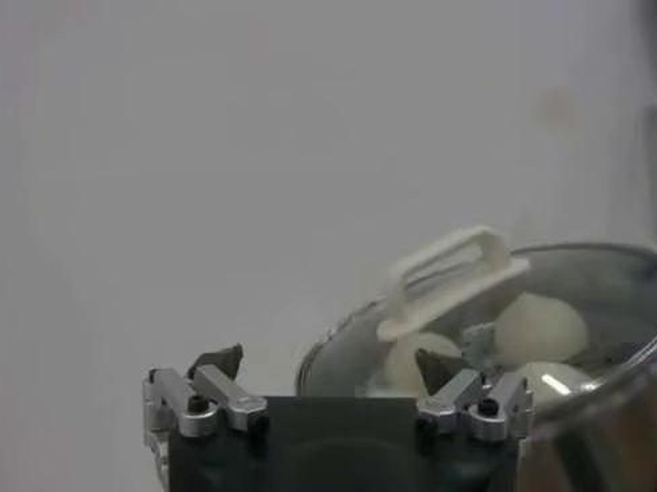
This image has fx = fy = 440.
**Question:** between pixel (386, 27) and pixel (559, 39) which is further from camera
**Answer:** pixel (559, 39)

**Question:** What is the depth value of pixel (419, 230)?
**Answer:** around 0.749 m

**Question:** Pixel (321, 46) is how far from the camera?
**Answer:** around 0.685 m

